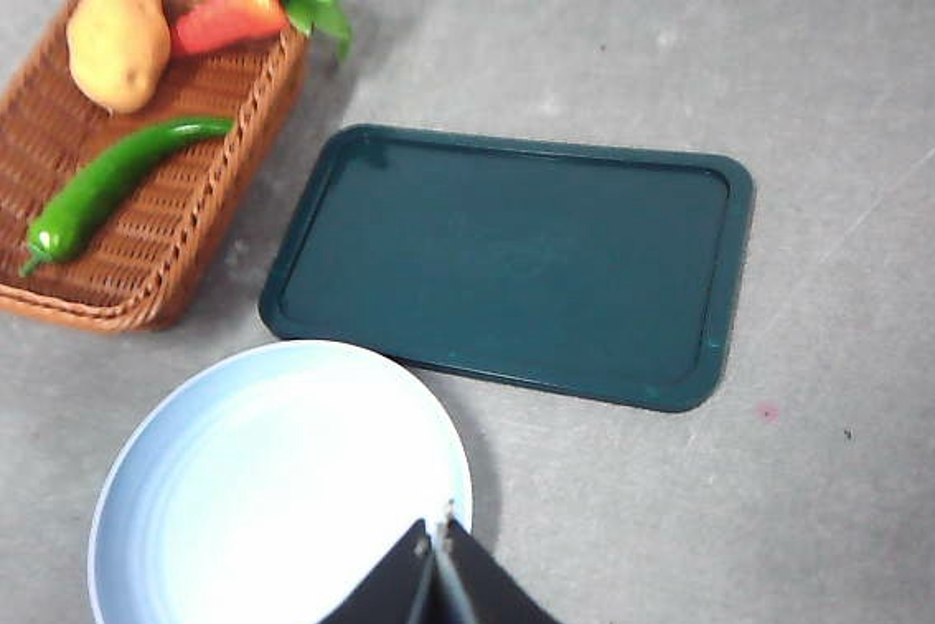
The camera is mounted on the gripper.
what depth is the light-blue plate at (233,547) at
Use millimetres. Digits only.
394
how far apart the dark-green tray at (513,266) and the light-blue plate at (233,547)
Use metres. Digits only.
0.220
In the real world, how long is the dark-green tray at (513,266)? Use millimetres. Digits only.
270
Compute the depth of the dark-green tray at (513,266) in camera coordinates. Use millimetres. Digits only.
430
